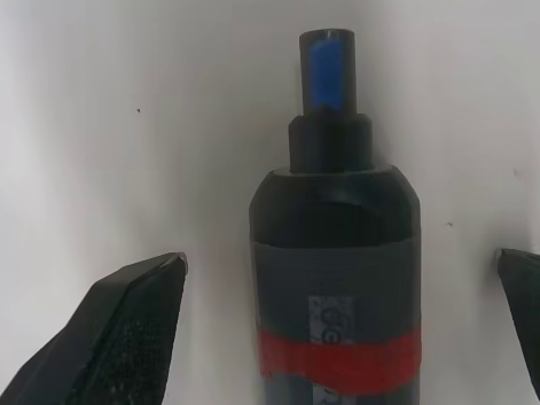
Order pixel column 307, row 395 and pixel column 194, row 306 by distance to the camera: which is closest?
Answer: Should be pixel column 307, row 395.
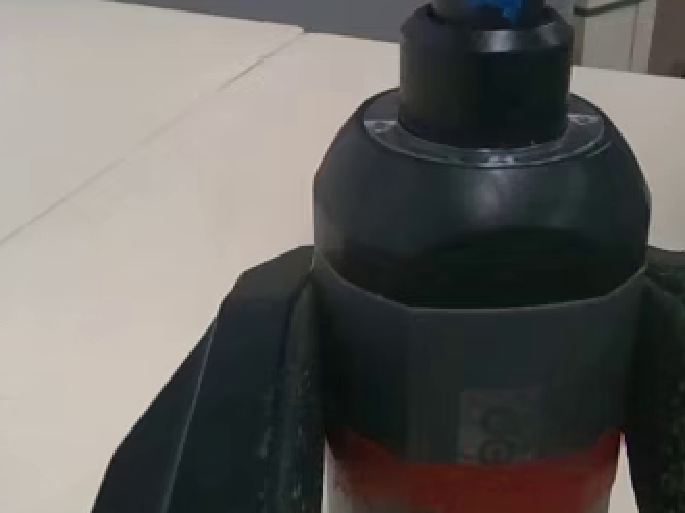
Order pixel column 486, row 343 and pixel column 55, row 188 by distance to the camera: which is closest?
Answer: Should be pixel column 486, row 343.
